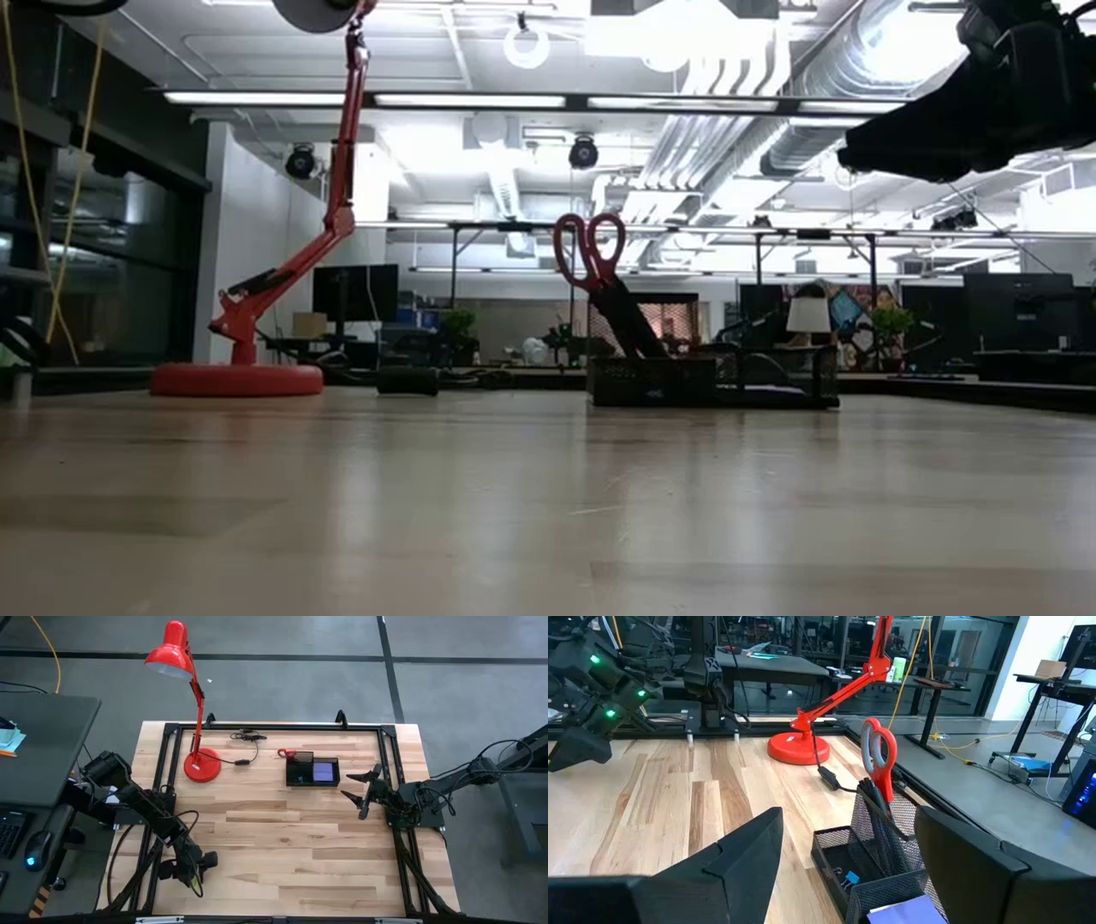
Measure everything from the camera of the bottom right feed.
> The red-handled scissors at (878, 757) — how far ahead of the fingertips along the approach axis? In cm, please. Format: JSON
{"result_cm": 23.5}
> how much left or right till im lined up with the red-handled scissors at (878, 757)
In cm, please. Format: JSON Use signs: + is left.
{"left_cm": -5.3}
